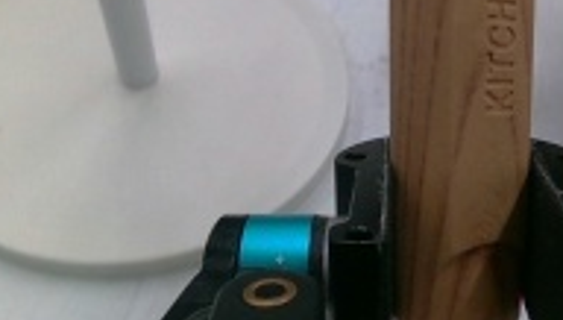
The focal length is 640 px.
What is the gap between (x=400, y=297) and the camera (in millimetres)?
82

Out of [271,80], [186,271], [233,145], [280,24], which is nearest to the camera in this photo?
[186,271]

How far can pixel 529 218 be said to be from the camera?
0.078 meters

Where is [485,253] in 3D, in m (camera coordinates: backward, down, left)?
(-0.077, 0.012, -0.026)

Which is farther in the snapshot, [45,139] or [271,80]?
[271,80]

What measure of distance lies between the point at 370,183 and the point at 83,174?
0.786 feet

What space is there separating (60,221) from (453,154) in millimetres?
239

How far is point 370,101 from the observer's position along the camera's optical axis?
0.341 meters

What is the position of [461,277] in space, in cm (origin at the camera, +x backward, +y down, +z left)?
(-7.7, 1.5, -2.3)

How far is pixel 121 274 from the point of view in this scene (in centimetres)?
28.2

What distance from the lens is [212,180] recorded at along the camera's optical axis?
297 millimetres

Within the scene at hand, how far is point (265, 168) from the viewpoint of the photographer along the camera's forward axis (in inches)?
11.88

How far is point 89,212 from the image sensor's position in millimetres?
288

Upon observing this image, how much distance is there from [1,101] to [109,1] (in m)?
0.078

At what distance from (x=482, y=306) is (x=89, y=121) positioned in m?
0.267

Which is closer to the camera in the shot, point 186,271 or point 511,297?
point 511,297

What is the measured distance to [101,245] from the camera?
0.279 m

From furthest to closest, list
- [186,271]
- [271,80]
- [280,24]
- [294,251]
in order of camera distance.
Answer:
[280,24], [271,80], [186,271], [294,251]

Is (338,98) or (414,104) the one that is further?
(338,98)

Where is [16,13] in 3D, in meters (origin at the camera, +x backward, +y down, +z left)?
(-0.358, -0.076, 0.134)

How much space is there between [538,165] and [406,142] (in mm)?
17

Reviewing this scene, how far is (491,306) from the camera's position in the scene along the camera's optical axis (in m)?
0.078

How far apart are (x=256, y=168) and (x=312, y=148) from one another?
0.029 metres
